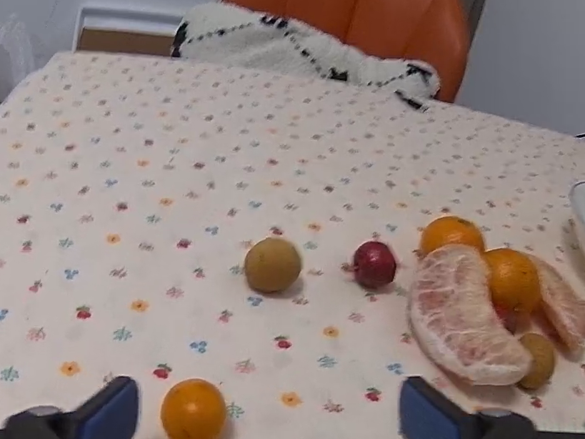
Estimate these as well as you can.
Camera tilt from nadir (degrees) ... 59°
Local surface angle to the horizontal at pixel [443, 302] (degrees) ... 24°
